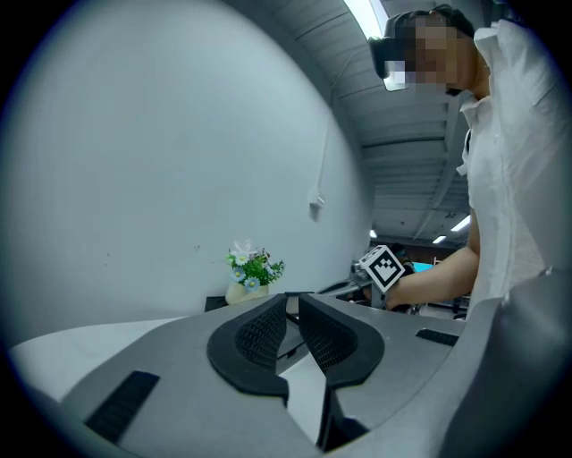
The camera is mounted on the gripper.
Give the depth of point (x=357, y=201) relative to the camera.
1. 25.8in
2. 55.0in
2
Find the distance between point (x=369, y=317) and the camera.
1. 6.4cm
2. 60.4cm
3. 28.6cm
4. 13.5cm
1
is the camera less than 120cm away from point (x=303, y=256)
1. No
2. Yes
2
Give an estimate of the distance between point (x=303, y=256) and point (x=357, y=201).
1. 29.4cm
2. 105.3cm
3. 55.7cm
2
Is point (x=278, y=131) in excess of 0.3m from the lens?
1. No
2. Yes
2
